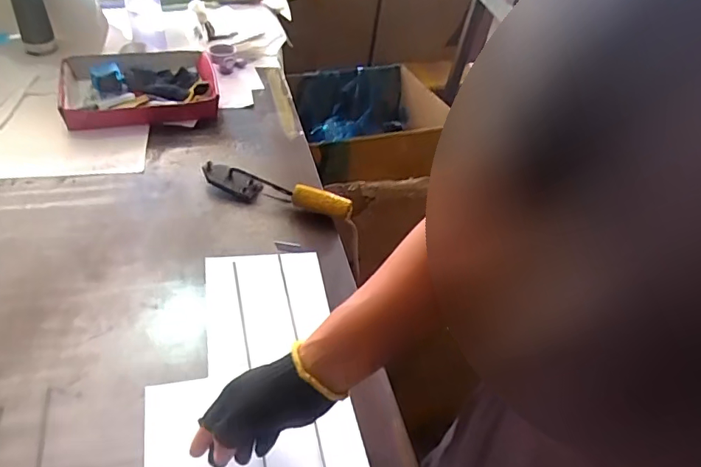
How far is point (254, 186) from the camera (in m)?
0.843
